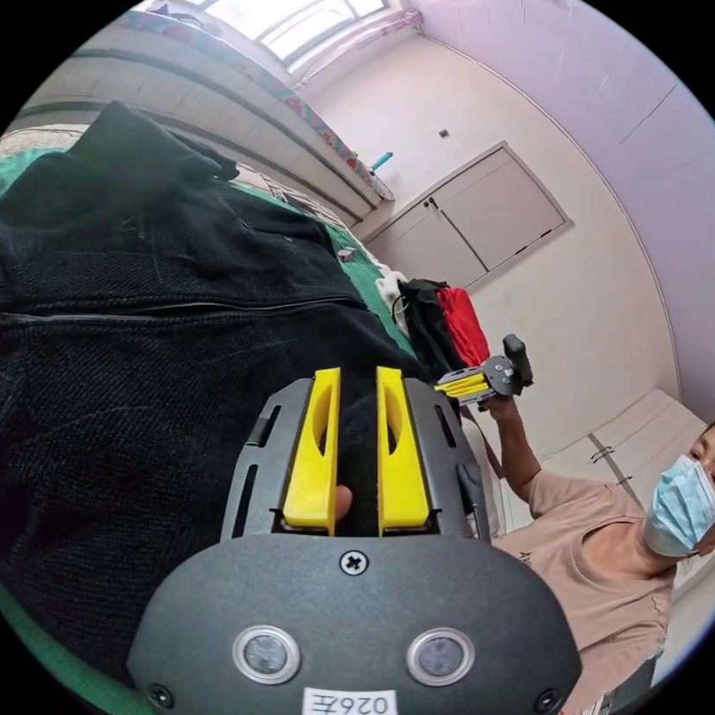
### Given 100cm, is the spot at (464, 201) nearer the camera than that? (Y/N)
N.

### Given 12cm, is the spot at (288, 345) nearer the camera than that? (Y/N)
N.

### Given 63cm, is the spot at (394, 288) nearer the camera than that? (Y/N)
N.

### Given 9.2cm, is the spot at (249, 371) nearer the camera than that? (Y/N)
N.

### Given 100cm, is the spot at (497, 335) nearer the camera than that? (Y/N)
N.

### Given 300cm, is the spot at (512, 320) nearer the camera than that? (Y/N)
Y.

